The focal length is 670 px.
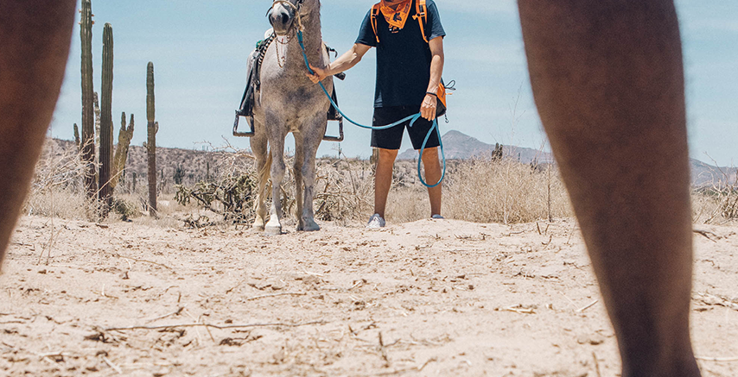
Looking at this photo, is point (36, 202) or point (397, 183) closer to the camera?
point (36, 202)

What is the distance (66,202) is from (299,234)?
6359 mm

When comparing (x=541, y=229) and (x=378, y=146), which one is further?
(x=378, y=146)

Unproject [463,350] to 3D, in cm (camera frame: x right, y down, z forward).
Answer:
(24, 42, 173)

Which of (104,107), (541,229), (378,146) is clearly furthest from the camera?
(104,107)

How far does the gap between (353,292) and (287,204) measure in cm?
809

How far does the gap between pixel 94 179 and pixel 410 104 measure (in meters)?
8.42

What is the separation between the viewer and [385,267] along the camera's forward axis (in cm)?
347

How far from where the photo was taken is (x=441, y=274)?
314cm

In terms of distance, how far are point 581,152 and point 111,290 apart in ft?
7.30

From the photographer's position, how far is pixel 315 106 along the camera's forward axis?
646 cm

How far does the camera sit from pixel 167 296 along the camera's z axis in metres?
2.56

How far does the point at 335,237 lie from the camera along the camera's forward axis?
5.17m

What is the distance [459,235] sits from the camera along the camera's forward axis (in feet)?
15.8

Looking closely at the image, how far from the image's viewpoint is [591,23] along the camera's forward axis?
915mm

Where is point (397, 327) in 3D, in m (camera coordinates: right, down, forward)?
(0.08, 0.42, 2.04)

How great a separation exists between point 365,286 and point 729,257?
1899 mm

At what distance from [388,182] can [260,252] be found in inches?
102

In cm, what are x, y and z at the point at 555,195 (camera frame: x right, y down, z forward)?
(238, 9, 878)

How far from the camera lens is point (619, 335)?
0.94 metres

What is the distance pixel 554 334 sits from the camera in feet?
6.36

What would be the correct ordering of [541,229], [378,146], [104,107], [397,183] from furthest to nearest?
1. [397,183]
2. [104,107]
3. [378,146]
4. [541,229]

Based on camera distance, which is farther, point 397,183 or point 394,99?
point 397,183
